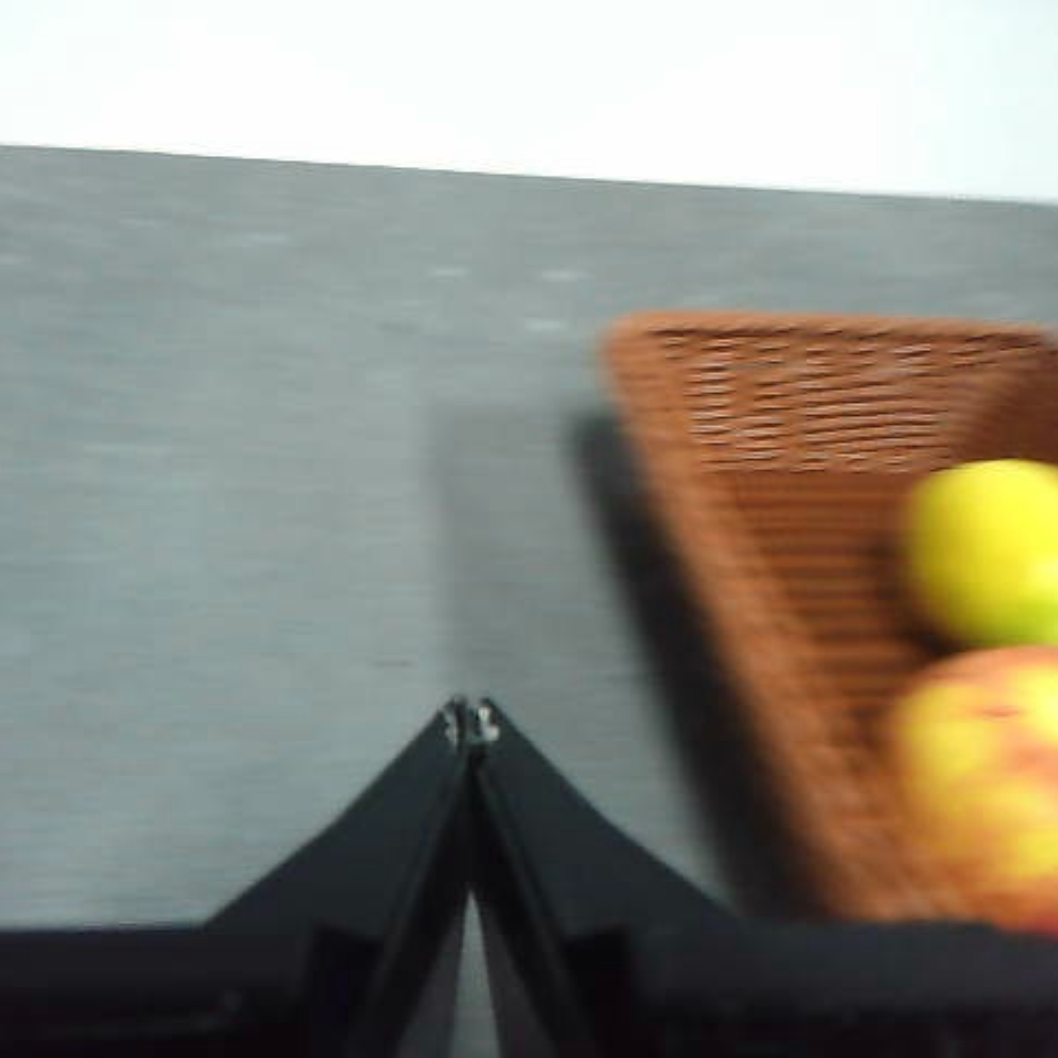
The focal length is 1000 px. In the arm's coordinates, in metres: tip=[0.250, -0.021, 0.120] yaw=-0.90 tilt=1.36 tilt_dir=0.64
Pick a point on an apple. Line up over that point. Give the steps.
Apple: at (1039, 781)
Spot straight below the gripper: below the picture
Gap right in the picture ≈ 0.130 m
Gap up in the picture ≈ 0.055 m
Picture right, in the arm's axes = (cos(yaw), sin(yaw)) = (cos(-0.90), sin(-0.90)) = (0.622, -0.783)
Picture up, in the arm's axes = (-sin(yaw), cos(yaw)) = (0.783, 0.622)
Move = gap right * picture right + gap up * picture up = 0.130 * (0.622, -0.783) + 0.055 * (0.783, 0.622) = (0.124, -0.068) m
Target = tip + move = (0.250, -0.021) + (0.124, -0.068) = (0.374, -0.089) m
Length of the move = sqrt(0.124^2 + (-0.068)^2) = 0.141 m
Lined up before moving (within 0.02 m)? 0.141 >= 0.02, so no
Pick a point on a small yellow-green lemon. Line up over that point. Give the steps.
Small yellow-green lemon: at (1026, 554)
Spot straight below the gripper: below the picture
Gap right in the picture ≈ 0.158 m
Gap up in the picture ≈ 0.130 m
Picture right, in the arm's axes = (cos(yaw), sin(yaw)) = (cos(-0.90), sin(-0.90)) = (0.622, -0.783)
Picture up, in the arm's axes = (-sin(yaw), cos(yaw)) = (0.783, 0.622)
Move = gap right * picture right + gap up * picture up = 0.158 * (0.622, -0.783) + 0.130 * (0.783, 0.622) = (0.200, -0.043) m
Target = tip + move = (0.250, -0.021) + (0.200, -0.043) = (0.450, -0.064) m
Length of the move = sqrt(0.200^2 + (-0.043)^2) = 0.205 m
Lined up before moving (within 0.02 m)? 0.205 >= 0.02, so no
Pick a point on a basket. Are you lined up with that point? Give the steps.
Basket: at (763, 488)
Spot straight below the gripper: below the picture
Gap right in the picture ≈ 0.123 m
Gap up in the picture ≈ 0.234 m
Picture right, in the arm's axes = (cos(yaw), sin(yaw)) = (cos(-0.90), sin(-0.90)) = (0.622, -0.783)
Picture up, in the arm's axes = (-sin(yaw), cos(yaw)) = (0.783, 0.622)
Move = gap right * picture right + gap up * picture up = 0.123 * (0.622, -0.783) + 0.234 * (0.783, 0.622) = (0.260, 0.049) m
Target = tip + move = (0.250, -0.021) + (0.260, 0.049) = (0.510, 0.028) m
Length of the move = sqrt(0.260^2 + 0.049^2) = 0.265 m
Lined up (within 0.02 m)? 0.265 >= 0.02, so no
